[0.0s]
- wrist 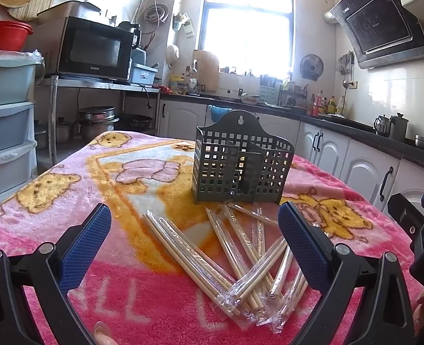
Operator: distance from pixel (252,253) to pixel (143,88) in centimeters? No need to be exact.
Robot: The distance is about 138 cm.
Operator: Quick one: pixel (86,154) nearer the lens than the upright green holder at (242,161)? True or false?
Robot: false
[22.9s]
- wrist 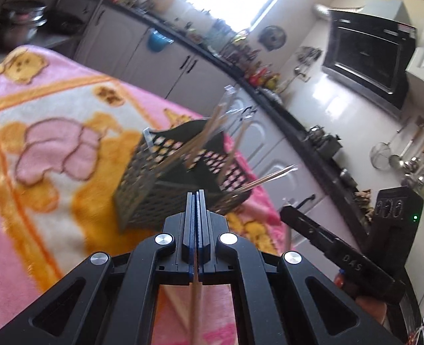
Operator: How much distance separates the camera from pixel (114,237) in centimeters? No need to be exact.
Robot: It's 24 cm away.
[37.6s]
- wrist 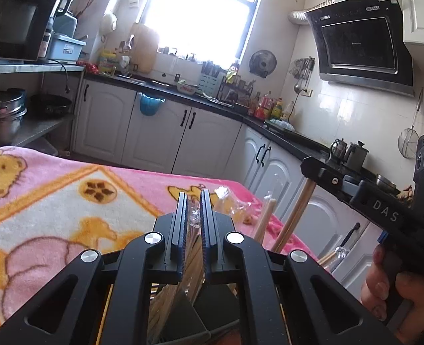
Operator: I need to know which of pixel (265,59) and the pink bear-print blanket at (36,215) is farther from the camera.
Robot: Looks like pixel (265,59).
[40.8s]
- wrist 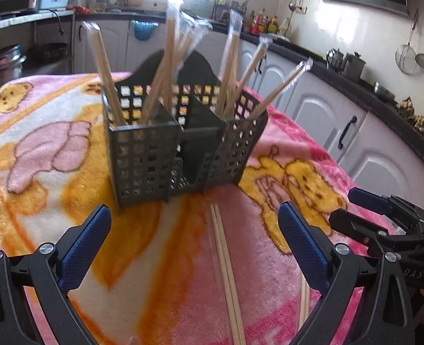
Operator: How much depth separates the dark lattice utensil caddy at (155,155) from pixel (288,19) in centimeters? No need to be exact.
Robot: 118 cm.
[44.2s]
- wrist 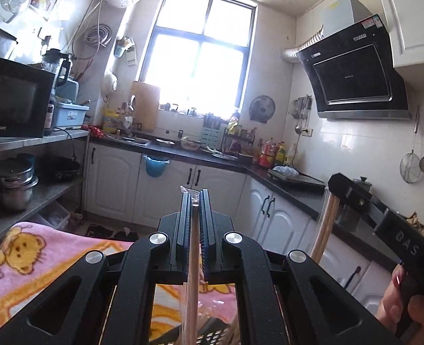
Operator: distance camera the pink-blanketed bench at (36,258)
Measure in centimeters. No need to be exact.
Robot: 33 cm from the camera.
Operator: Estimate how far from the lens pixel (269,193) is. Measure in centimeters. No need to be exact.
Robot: Depth: 125 cm.
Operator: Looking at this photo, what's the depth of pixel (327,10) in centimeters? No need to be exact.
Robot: About 99 cm.
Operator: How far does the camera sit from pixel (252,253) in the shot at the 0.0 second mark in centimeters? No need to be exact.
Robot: 24 cm from the camera.
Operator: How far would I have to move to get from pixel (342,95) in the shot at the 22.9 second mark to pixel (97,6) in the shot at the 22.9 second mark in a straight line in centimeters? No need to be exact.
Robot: ~194 cm
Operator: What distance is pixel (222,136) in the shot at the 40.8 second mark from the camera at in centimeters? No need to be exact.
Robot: The depth is 21 cm.
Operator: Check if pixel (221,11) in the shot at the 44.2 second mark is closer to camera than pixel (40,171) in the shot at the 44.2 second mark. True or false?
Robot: false
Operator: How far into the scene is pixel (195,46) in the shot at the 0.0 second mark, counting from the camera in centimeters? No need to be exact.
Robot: 199 cm or so.
